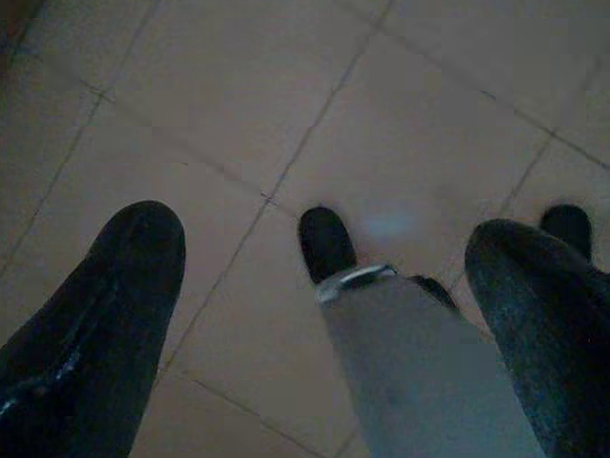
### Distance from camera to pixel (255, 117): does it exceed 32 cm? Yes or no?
yes

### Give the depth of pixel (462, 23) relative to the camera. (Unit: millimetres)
around 597 mm

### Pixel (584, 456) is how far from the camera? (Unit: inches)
around 2.6 in

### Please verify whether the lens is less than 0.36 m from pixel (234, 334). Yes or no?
no

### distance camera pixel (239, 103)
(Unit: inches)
around 24.7 in

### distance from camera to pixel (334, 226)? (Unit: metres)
around 0.627 m

